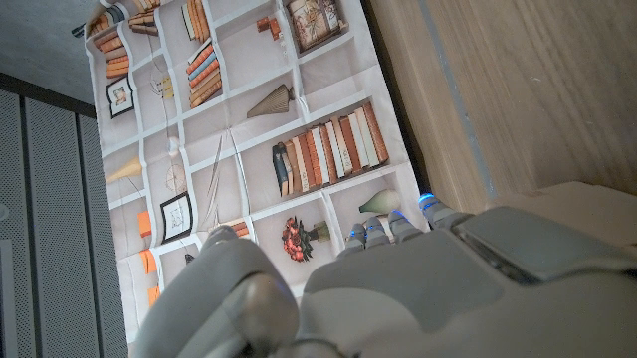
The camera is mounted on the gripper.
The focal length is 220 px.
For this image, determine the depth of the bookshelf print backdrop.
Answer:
60.9 cm
